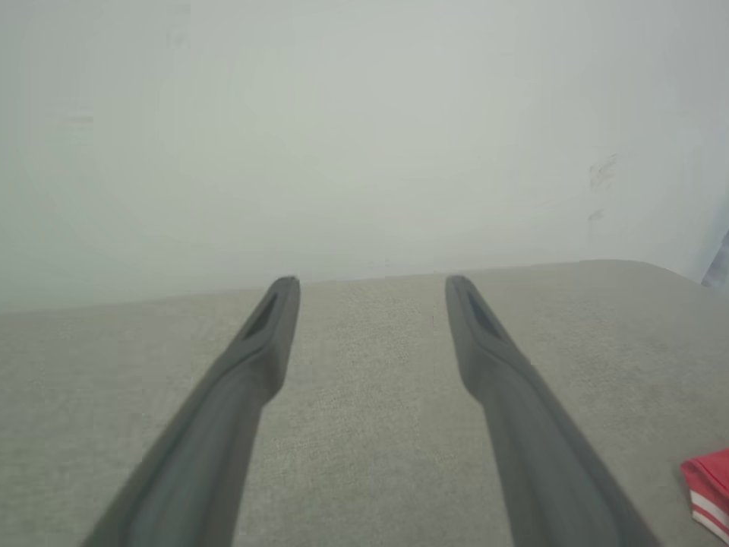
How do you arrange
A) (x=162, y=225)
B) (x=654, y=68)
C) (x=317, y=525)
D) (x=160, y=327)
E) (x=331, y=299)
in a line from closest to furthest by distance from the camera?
(x=317, y=525) → (x=160, y=327) → (x=331, y=299) → (x=162, y=225) → (x=654, y=68)

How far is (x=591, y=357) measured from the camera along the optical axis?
33.1 centimetres

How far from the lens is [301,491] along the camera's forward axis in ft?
0.70

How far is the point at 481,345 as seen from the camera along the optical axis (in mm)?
80

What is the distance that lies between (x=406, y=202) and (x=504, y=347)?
538 mm

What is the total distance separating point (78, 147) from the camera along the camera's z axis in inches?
17.57

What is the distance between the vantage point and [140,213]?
1.633 ft

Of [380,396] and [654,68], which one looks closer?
[380,396]

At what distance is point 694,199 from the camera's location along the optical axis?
0.78 meters

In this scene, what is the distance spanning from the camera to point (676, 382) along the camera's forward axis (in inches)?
12.14

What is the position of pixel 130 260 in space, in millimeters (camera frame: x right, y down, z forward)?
(-320, -19, 521)

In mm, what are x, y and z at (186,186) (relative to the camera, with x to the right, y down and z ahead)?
(-236, -116, 498)

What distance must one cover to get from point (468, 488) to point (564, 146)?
62.4 cm

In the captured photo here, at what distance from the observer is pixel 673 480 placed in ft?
0.75

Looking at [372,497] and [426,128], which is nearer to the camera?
[372,497]

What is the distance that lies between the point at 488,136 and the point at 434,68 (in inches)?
5.61

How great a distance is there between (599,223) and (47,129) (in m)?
0.92

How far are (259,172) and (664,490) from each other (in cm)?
52.3

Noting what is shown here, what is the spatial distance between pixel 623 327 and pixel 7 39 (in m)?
0.73

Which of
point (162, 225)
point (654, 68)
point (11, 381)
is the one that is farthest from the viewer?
point (654, 68)

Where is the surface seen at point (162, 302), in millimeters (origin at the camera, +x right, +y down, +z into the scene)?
(-211, 30, 397)

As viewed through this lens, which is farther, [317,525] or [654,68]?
[654,68]

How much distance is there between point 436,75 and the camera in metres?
0.52
